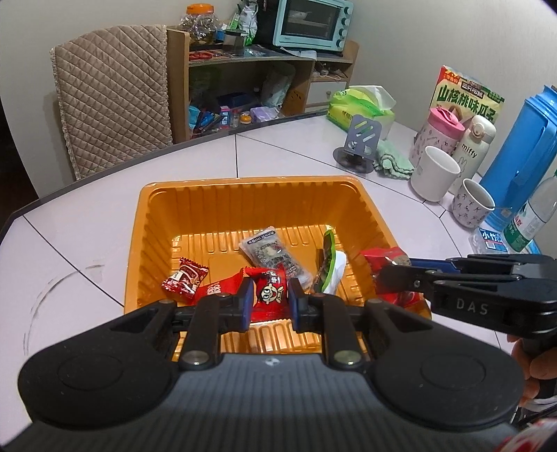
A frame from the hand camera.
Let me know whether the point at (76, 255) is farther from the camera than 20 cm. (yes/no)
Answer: yes
